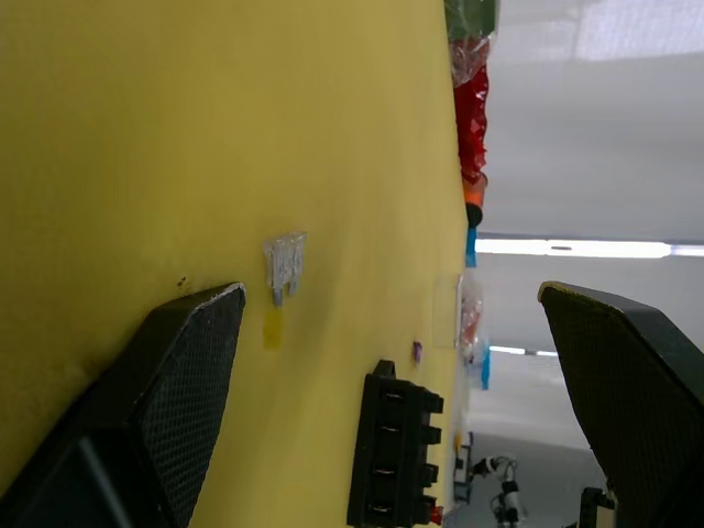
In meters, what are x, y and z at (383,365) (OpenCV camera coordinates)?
(0.018, 0.058, 0.225)

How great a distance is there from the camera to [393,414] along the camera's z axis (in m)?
0.201

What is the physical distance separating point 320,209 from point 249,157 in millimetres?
44

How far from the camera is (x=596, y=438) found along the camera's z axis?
0.248 feet

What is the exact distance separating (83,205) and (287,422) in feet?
0.290

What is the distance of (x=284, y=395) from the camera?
0.409 ft

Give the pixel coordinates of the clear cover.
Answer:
(444,312)

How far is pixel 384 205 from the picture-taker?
0.224 metres

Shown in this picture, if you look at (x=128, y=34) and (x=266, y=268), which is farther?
(x=266, y=268)

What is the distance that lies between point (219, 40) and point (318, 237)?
0.068 metres

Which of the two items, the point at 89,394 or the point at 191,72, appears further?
the point at 191,72

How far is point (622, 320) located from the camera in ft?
0.230

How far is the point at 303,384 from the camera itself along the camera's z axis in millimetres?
137

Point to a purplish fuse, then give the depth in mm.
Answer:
(417,350), 323 mm

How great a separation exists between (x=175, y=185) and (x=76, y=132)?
0.020 meters

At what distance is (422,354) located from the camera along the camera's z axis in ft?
1.185

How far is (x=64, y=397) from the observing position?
0.061 m

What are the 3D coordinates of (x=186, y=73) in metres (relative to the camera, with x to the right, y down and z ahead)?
(-0.031, -0.035, 0.083)

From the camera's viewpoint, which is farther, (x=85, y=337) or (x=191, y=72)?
(x=191, y=72)
